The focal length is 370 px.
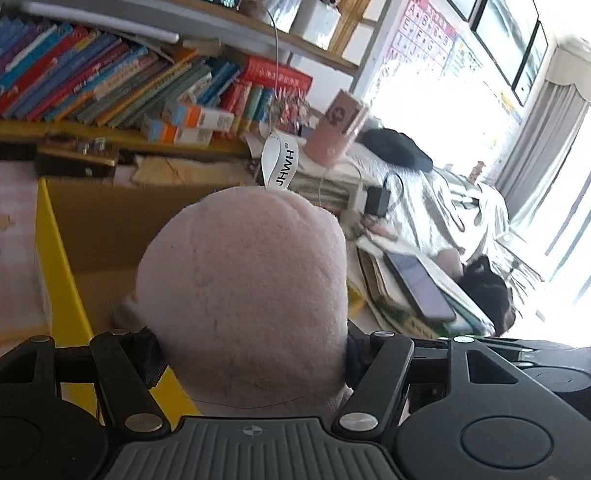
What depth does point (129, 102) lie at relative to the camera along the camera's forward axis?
0.625 meters

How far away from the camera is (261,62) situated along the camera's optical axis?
794 millimetres

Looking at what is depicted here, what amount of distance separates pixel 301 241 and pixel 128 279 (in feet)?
1.107

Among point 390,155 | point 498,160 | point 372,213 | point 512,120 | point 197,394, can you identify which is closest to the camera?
point 197,394

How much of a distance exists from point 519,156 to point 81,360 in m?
3.964

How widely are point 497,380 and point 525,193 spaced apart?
154.42 inches

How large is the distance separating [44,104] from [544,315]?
4.284m

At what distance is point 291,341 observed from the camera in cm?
10.1

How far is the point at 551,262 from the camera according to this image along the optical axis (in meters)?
3.246

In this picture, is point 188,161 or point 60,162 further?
point 188,161

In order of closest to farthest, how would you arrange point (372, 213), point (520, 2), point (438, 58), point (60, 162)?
1. point (60, 162)
2. point (372, 213)
3. point (438, 58)
4. point (520, 2)

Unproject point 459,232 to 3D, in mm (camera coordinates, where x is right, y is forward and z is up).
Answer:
(936, 1934, 39)

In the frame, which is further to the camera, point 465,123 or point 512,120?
point 512,120

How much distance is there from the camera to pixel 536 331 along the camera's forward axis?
2.837m

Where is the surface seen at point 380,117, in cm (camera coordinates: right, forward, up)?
(37.8, 150.2, 52.4)

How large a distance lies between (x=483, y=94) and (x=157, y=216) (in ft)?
7.607

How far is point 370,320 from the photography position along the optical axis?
1.699 ft

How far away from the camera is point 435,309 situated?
51.5cm

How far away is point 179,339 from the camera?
0.335ft

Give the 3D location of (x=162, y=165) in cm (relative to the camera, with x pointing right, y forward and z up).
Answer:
(-25.0, 65.0, 14.2)

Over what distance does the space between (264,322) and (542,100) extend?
13.146 ft

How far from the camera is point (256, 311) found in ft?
0.329

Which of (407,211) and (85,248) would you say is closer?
(85,248)
